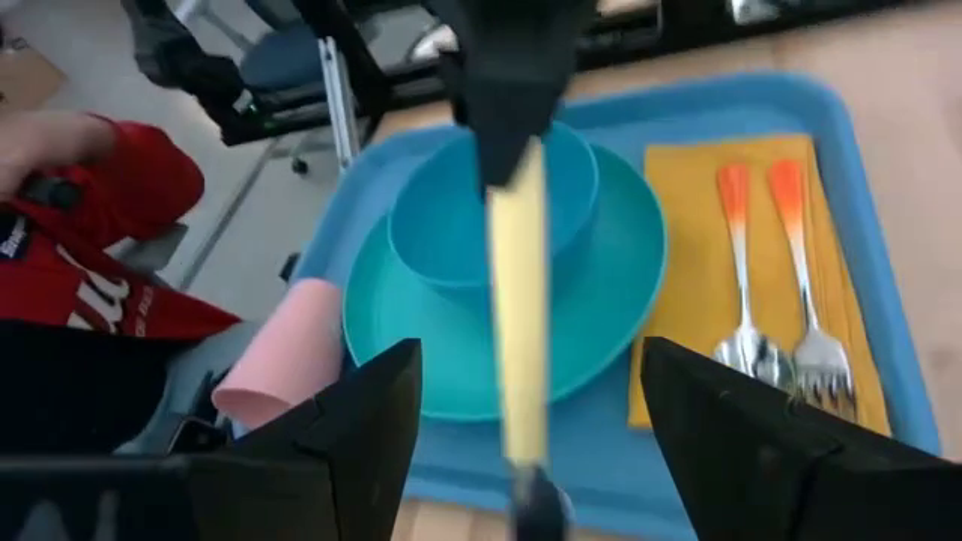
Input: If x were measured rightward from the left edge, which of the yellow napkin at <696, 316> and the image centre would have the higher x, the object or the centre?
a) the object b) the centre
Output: a
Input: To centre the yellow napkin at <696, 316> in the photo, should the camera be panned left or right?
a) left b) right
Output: b
